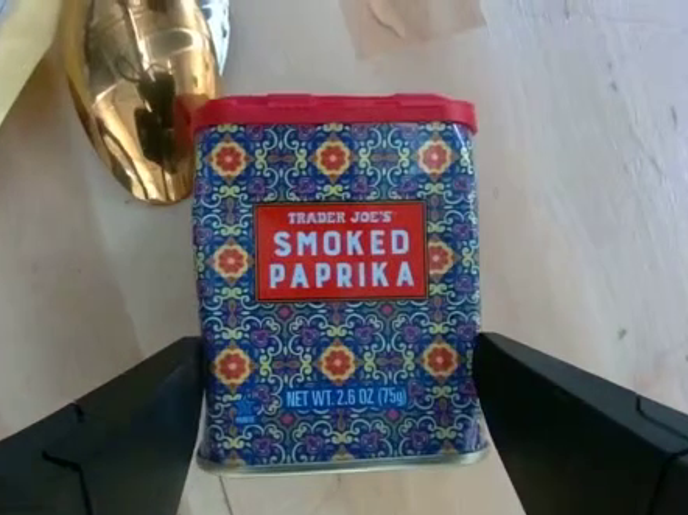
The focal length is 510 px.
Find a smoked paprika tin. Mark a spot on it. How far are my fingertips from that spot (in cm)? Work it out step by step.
Where the fingertips would meet: at (352, 363), depth ≈ 10.9 cm
Smoked paprika tin: at (336, 296), depth ≈ 9.9 cm
Ahead = object depth - fingertip depth = 9.9 - 10.9 = -1.0 cm
Right of the fingertips ≈ -0.4 cm
Down from the fingertips ≈ -1.5 cm
Total distance = sqrt(ahead^2 + right^2 + down^2) = sqrt((-1.0)^2 + (-0.4)^2 + (-1.5)^2) = 1.8 cm
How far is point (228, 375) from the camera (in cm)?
9.8
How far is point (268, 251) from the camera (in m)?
0.099
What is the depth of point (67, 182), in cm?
14.0
